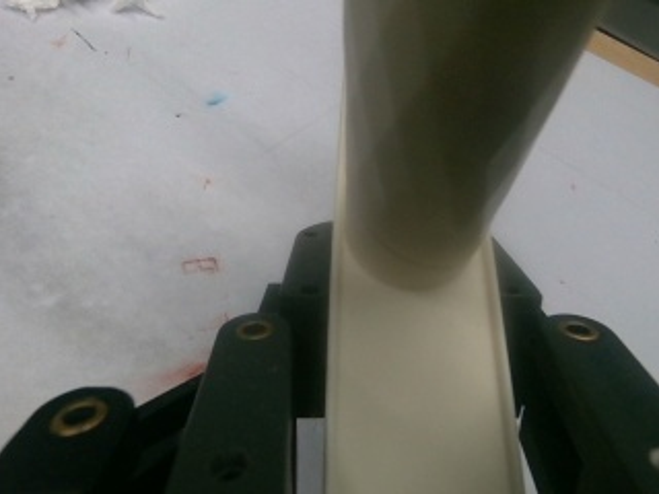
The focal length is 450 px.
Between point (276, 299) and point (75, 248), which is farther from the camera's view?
point (75, 248)

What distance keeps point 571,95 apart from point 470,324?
0.982 feet

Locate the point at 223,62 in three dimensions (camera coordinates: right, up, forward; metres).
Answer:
(-0.062, 0.109, 0.267)

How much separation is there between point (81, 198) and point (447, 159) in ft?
0.608

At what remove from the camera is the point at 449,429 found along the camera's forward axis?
0.066 meters

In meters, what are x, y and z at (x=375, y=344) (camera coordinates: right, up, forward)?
(0.008, -0.016, 0.075)

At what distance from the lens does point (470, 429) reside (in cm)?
6.5

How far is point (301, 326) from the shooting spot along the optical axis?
80mm

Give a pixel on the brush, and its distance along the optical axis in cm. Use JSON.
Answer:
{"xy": [423, 392], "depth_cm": 6.9}

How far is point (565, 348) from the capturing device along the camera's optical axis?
0.214ft

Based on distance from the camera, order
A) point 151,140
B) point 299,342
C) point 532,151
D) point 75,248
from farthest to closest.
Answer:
point 532,151 > point 151,140 > point 75,248 > point 299,342

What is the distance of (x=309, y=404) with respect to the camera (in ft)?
0.243

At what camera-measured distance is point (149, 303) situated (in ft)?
0.577

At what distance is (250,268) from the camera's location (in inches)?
7.50

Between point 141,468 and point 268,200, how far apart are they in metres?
0.160

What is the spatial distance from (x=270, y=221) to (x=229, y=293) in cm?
4.1

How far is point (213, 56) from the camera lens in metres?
0.269

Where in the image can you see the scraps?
(40, 5)

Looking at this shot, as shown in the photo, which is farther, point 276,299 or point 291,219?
point 291,219
